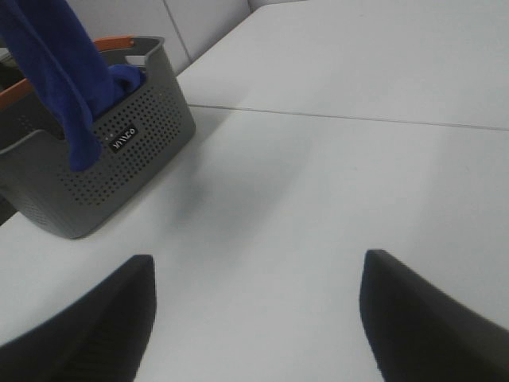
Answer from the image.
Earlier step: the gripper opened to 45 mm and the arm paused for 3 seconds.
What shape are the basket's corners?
The basket's corners are rounded.

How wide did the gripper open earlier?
45 mm

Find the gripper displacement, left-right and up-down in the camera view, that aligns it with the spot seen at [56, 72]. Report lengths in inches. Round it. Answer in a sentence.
That's 8 in to the left and 1 in up.

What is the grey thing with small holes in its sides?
A plastic basket.

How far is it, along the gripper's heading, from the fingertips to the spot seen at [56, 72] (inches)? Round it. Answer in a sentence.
The spot seen at [56, 72] is 13 in ahead.

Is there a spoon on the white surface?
No, there isn't.

